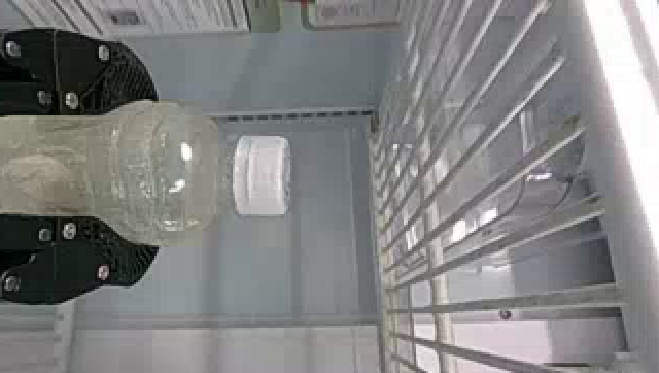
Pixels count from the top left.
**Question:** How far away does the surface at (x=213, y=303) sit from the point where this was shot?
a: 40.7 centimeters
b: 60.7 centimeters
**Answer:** a

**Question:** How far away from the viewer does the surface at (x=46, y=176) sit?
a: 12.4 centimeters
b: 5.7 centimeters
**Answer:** a

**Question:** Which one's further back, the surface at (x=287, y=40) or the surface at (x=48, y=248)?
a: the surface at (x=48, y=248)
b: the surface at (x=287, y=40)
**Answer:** b

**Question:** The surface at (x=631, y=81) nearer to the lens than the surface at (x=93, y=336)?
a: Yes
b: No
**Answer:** a

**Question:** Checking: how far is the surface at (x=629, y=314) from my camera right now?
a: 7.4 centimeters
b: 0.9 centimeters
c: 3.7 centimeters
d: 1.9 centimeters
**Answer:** a

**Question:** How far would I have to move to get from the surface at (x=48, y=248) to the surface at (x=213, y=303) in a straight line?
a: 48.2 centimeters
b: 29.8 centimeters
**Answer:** b

